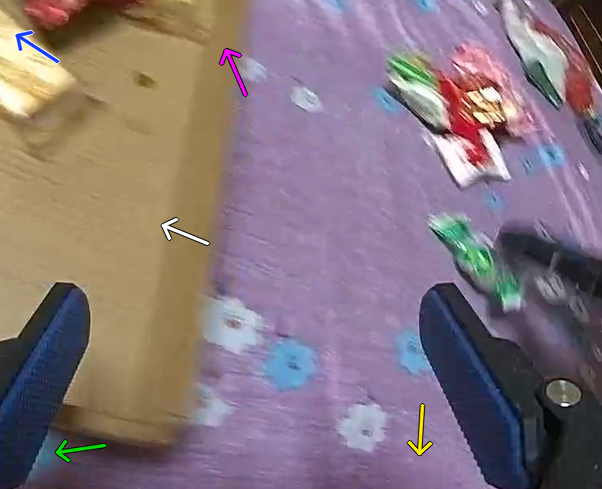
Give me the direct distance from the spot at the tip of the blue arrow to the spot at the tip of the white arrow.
around 105 mm

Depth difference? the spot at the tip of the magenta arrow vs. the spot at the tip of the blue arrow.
around 47 mm

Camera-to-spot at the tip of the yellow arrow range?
around 215 mm

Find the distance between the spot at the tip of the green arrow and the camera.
around 137 mm

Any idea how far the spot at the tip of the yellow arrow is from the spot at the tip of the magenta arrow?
around 210 mm

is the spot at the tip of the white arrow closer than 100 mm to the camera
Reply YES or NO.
NO

